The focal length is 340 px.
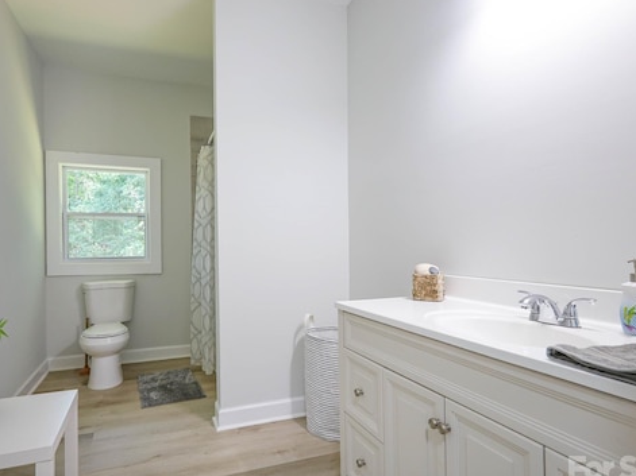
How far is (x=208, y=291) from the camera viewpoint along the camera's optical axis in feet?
8.49

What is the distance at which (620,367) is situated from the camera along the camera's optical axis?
2.08 feet

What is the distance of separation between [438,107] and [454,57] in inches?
8.0

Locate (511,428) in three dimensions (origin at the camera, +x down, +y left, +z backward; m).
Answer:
(0.42, -0.41, -0.80)

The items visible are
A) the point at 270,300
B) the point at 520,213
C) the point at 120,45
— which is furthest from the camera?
the point at 120,45

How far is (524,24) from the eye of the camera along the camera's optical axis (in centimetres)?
133

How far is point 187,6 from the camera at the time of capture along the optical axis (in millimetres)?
2183

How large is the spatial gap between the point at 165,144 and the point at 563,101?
2.98 metres

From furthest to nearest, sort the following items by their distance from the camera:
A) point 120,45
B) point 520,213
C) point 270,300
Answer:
point 120,45, point 270,300, point 520,213

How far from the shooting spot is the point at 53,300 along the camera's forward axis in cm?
269

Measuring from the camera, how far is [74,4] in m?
2.07

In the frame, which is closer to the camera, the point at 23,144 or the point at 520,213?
the point at 520,213

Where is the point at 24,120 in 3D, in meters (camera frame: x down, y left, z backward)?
(-0.85, 2.13, -2.25)

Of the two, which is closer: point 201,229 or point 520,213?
point 520,213

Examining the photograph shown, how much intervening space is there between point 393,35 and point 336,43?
0.50 metres

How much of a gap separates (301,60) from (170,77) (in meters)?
1.58

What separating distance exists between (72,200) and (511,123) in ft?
10.7

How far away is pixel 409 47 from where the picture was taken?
184 cm

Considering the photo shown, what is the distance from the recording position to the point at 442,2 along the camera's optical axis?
1.65 m

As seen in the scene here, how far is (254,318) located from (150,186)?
72.8 inches

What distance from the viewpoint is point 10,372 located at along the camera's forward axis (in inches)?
73.0

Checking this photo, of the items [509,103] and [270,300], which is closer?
[509,103]

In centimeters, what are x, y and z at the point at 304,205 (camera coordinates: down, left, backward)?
(-20, 10, -218)
